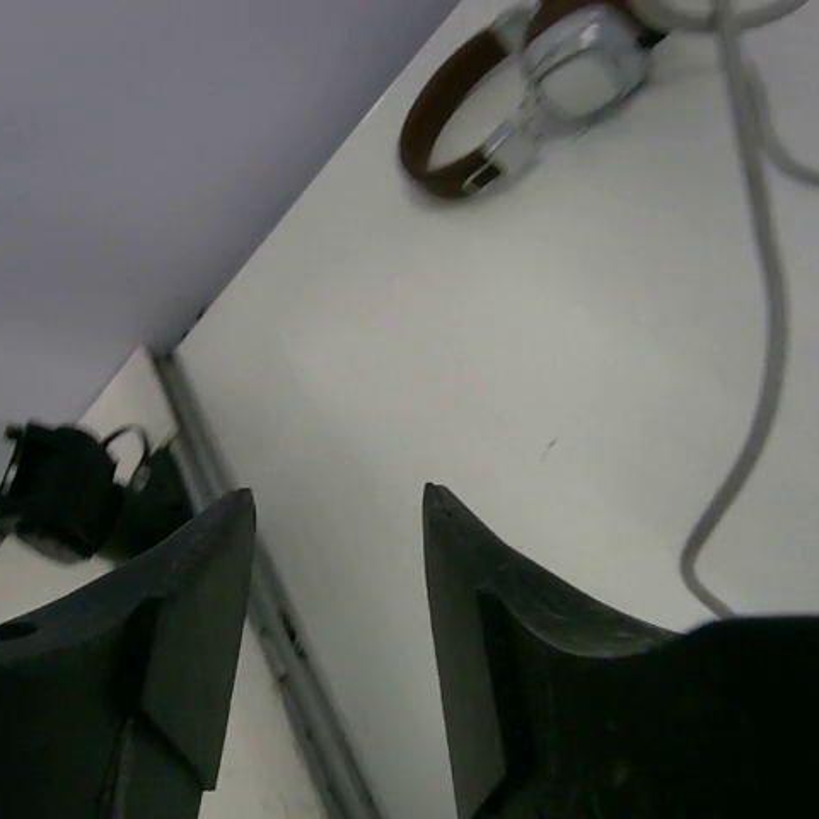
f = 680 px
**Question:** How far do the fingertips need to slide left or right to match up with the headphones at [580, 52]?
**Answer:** 0.139 metres right.

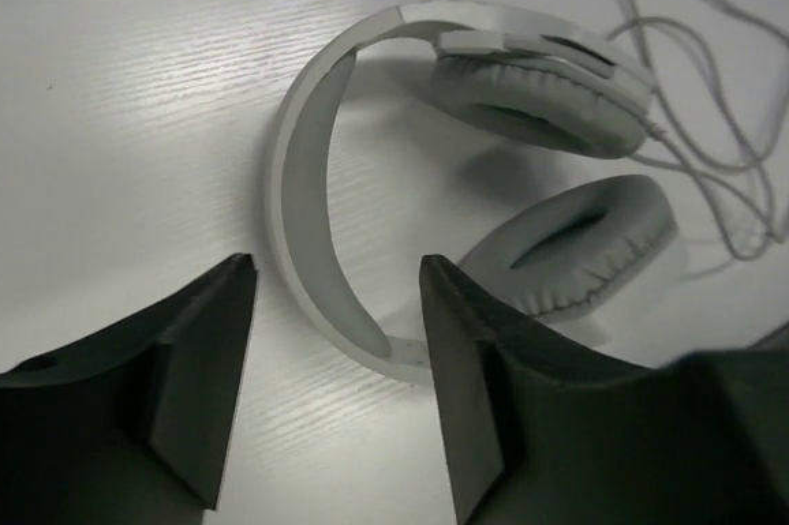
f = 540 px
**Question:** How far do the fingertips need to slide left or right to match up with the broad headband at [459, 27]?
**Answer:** 0.052 metres right.

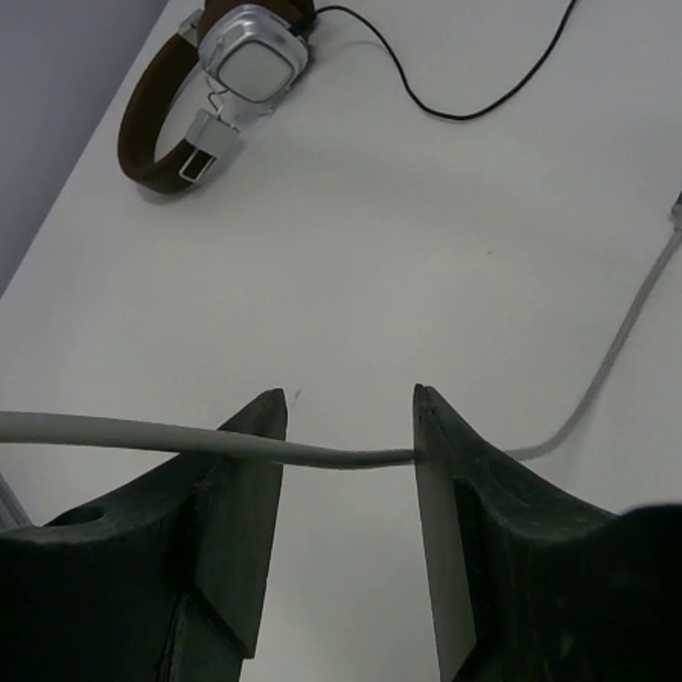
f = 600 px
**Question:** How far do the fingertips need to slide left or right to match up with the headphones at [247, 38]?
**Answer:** 0.075 metres left.

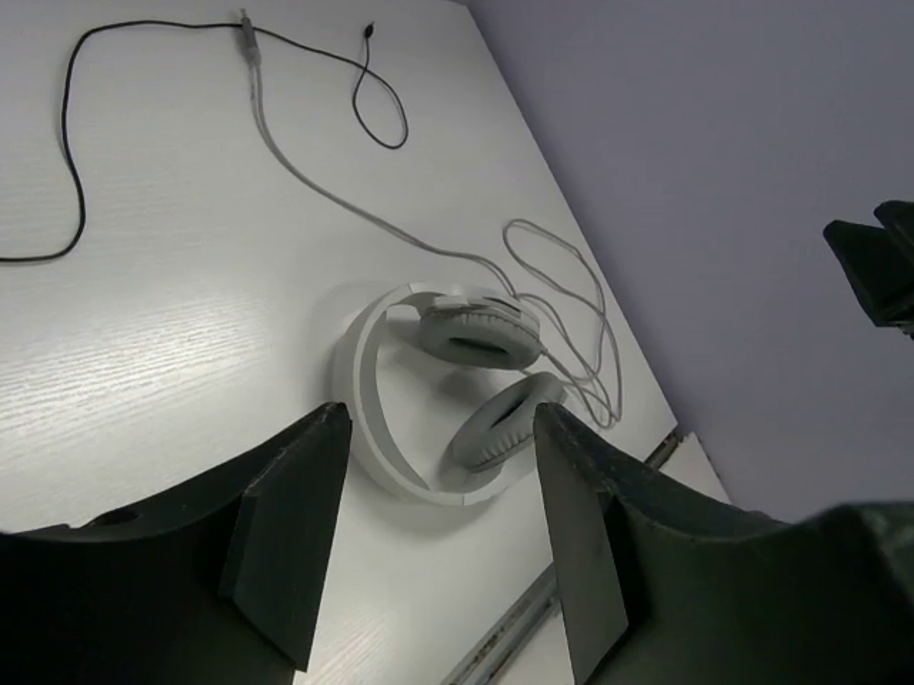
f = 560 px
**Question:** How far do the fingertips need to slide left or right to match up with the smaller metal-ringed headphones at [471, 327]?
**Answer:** 0.016 metres right.

